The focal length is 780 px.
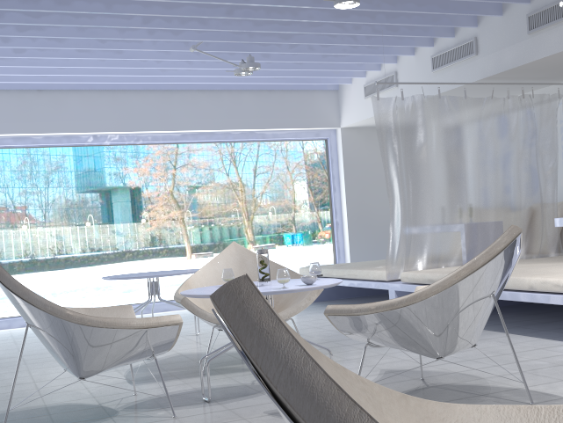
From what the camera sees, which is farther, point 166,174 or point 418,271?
point 166,174

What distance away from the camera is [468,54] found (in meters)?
6.99

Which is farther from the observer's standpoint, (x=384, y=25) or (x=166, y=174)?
(x=166, y=174)

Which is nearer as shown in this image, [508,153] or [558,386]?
[558,386]

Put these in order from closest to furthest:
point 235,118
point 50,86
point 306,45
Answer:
1. point 306,45
2. point 50,86
3. point 235,118

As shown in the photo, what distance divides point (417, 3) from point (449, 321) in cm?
372

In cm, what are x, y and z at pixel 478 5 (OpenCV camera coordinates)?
(161, -168, 647)

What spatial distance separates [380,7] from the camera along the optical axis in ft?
20.1

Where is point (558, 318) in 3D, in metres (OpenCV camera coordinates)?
(2.07, 0.80, 5.74)

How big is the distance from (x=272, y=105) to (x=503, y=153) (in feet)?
10.3

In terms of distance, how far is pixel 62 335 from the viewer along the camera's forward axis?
132 inches

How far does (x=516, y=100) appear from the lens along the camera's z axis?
6989 millimetres

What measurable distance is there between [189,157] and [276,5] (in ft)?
16.5

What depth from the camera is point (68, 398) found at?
162 inches

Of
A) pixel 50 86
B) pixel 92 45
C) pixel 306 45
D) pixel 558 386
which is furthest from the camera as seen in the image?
pixel 50 86

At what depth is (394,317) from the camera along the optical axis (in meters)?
3.16

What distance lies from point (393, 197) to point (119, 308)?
310 centimetres

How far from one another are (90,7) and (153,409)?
3189mm

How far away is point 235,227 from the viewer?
35.5 ft

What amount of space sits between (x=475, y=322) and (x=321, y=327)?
3034mm

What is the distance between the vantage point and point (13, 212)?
9.77 metres

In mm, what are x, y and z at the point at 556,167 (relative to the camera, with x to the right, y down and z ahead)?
(2528, -402, 7145)

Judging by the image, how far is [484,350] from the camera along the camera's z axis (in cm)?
462
